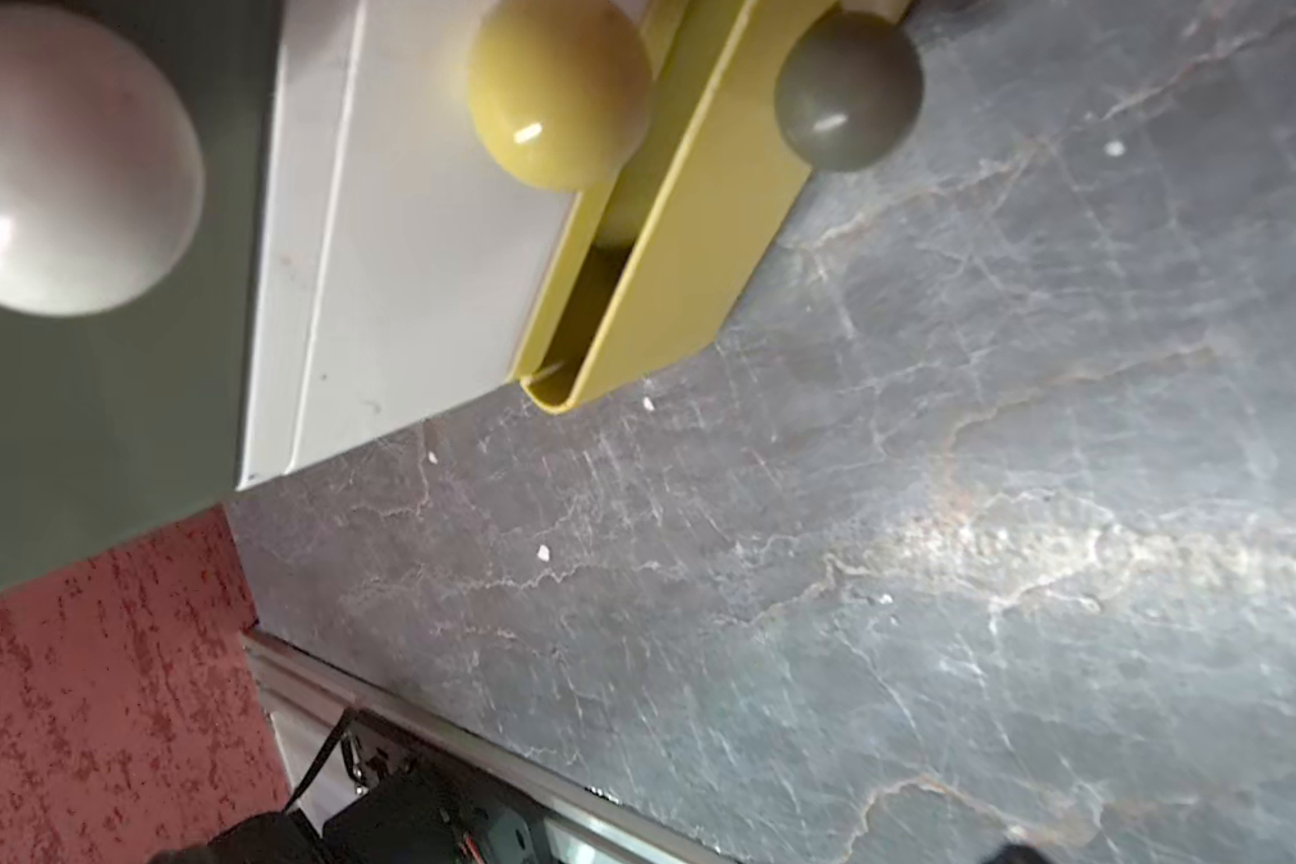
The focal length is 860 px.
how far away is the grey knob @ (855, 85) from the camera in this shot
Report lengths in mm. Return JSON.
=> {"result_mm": 164}
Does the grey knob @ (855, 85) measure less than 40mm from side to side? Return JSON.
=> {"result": true}
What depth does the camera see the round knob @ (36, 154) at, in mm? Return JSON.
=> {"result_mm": 82}
